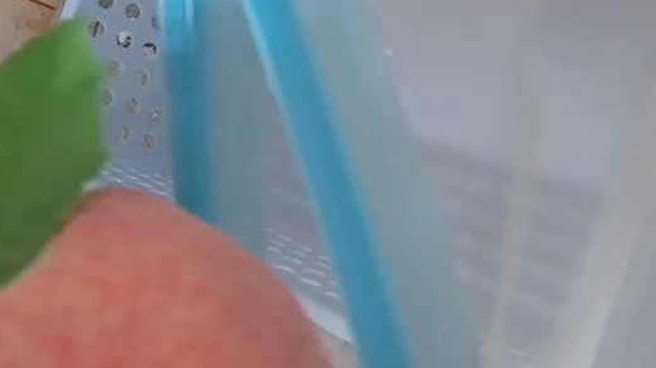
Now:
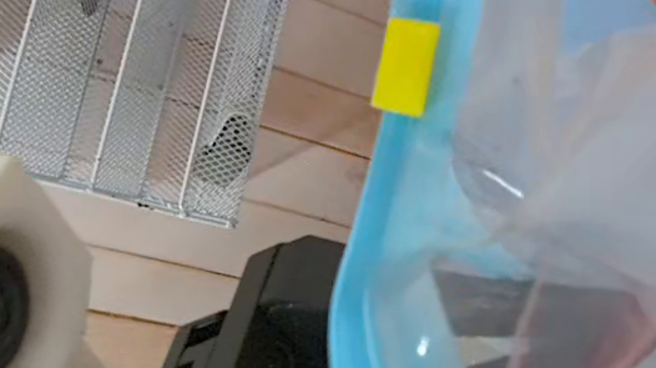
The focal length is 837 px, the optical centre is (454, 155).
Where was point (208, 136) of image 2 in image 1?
out of view
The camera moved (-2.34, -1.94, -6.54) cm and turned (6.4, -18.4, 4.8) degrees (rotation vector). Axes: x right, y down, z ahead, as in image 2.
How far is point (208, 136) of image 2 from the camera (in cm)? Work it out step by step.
Match in image 1: out of view, so can't triangulate
Depth by eye ≈ 69.6 cm
